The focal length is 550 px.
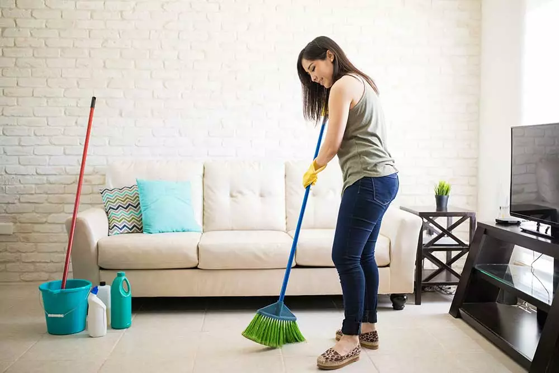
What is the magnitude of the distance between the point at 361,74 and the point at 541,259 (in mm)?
1861

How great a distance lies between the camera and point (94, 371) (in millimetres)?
2320

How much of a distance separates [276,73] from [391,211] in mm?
1343

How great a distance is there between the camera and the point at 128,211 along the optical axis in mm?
3463

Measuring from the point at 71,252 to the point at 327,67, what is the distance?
5.95ft

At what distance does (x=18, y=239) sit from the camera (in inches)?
155

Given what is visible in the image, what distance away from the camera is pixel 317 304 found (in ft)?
11.0

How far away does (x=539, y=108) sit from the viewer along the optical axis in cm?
339

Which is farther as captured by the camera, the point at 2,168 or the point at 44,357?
the point at 2,168

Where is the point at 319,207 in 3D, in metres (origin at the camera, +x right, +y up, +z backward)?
(0.27, -0.14, -3.71)

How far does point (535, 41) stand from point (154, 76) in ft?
8.36

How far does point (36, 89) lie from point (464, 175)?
10.5 ft

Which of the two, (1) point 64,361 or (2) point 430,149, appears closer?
(1) point 64,361

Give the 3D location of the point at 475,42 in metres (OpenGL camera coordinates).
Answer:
(1.46, 1.07, -4.07)

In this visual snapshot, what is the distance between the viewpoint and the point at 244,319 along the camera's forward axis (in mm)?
3061

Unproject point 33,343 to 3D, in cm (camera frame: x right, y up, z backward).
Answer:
(-120, -76, -267)

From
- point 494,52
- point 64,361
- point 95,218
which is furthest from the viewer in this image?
point 494,52

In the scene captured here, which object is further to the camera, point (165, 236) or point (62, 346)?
point (165, 236)

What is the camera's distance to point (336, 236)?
239 centimetres

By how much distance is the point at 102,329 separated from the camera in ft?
9.05

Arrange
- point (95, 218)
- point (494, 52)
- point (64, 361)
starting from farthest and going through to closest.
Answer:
point (494, 52)
point (95, 218)
point (64, 361)

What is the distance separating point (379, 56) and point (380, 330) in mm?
2091

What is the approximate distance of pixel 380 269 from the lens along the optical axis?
3.20 metres
